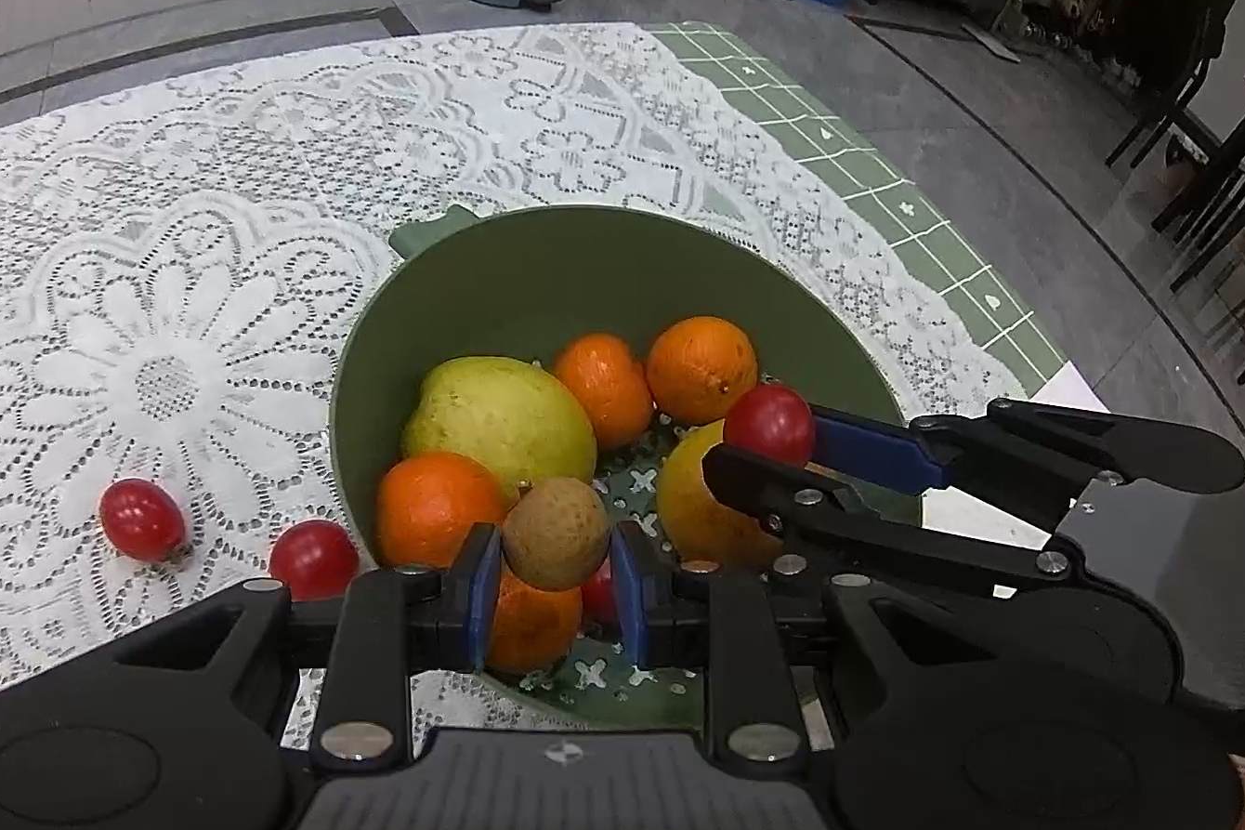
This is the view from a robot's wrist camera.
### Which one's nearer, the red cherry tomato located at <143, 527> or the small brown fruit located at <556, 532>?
Of the small brown fruit located at <556, 532> and the red cherry tomato located at <143, 527>, the one nearer the lens is the small brown fruit.

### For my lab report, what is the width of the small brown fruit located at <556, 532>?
The small brown fruit located at <556, 532> is roughly 25 mm across.

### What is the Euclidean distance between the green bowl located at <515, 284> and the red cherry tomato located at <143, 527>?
Going straight from the green bowl located at <515, 284> to the red cherry tomato located at <143, 527> covers 168 mm.

